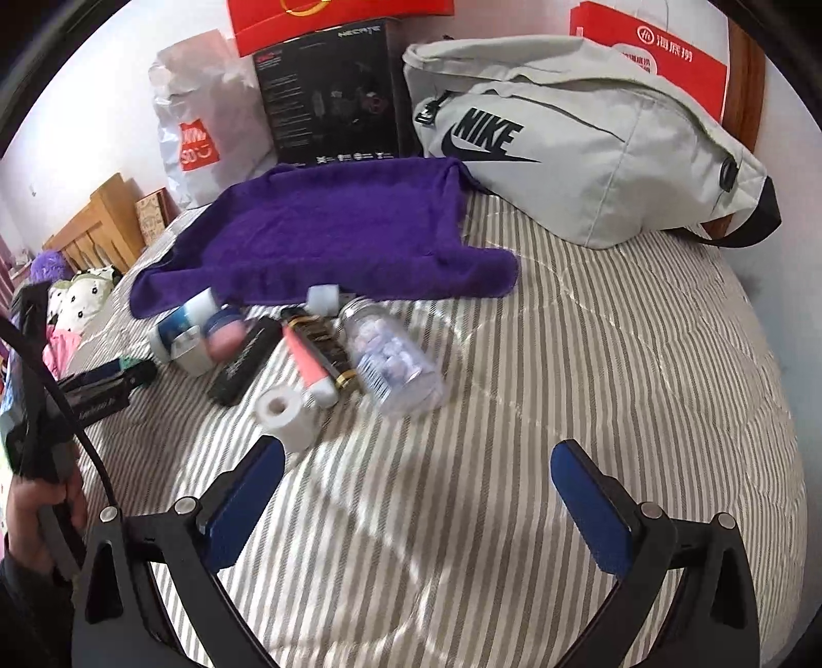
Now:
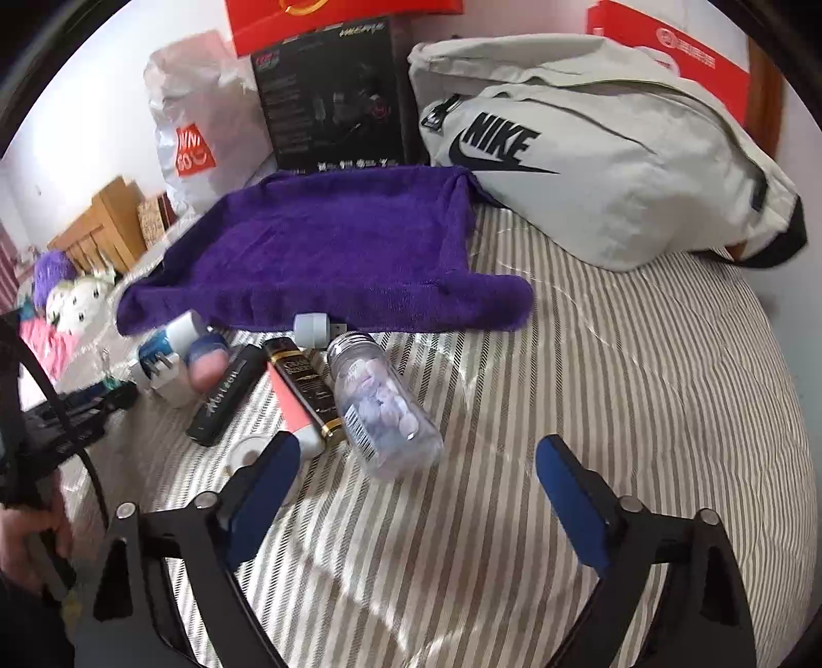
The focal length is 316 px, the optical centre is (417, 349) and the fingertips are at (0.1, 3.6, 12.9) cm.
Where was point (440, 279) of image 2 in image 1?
[438, 253]
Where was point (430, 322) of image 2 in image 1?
[429, 290]
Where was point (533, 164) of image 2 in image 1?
[517, 154]
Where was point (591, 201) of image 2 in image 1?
[570, 186]
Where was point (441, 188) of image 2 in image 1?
[434, 177]
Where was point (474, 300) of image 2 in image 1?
[468, 270]
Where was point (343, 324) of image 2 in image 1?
[353, 294]
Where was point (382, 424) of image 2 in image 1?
[389, 375]
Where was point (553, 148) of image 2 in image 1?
[535, 140]
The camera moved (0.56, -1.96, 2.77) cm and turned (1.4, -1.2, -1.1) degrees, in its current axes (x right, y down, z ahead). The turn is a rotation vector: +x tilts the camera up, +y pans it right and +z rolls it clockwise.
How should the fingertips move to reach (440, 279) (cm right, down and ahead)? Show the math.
In image 1: (438, 253)
Lens distortion: too large to triangulate
Depth: about 17.6 cm
Right of the camera = (x - centre x) * depth / focal length = (440 - 417) * 17.6 / 316 = 1.3 cm
Down from the camera = (y - centre y) * depth / focal length = (279 - 349) * 17.6 / 316 = -3.9 cm
Offset = (right, down, depth) - fingertips = (1.3, -3.9, 17.6) - (0.1, 3.6, 12.9) = (1.2, -7.5, 4.7) cm
Would closing now pinch that exact spot? no
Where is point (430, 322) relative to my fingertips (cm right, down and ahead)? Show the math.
In image 1: (429, 290)
Lens distortion: small
Without the rotation = (429, 290) rotated by (-1.4, 1.2, 1.1) degrees = (437, 298)
Parallax in y = 298 - 322 = -24 px
Pixels from centre = 298 - 349 = -51 px
Depth = (focal length * move down - pixels from centre * move ahead) / parallax = (316 * (-1.96) - (-51) * 2.77) / (-24) = (-619.36 - (-141.27)) / (-24) = -478.09 / (-24) = 19.9 cm
Right of the camera = (x - centre x) * depth / focal length = (430 - 417) * 19.9 / 316 = 0.8 cm
Down from the camera = (y - centre y) * depth / focal length = (322 - 349) * 19.9 / 316 = -1.7 cm
Offset = (right, down, depth) - fingertips = (0.8, -1.7, 19.9) - (0.1, 3.6, 12.9) = (0.7, -5.3, 7.0) cm
Would closing now pinch that exact spot? no
